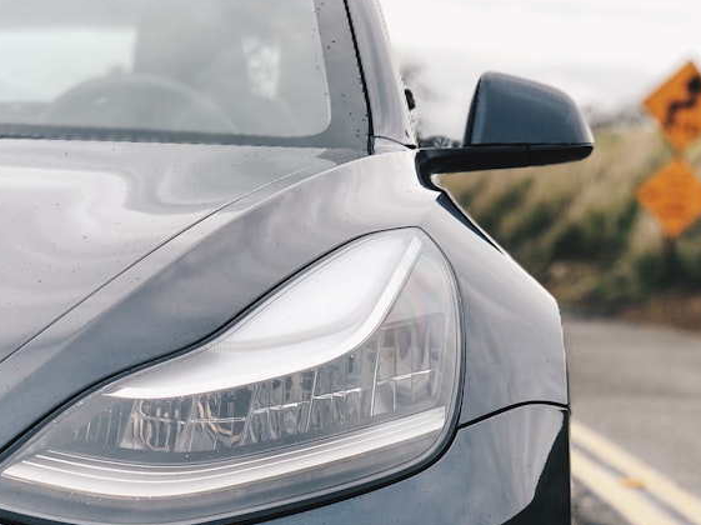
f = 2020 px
In the depth comparison of the black side mirror cap and the headlight lens, the closer one is the headlight lens.
The actual length of the black side mirror cap is close to 0.21 meters.
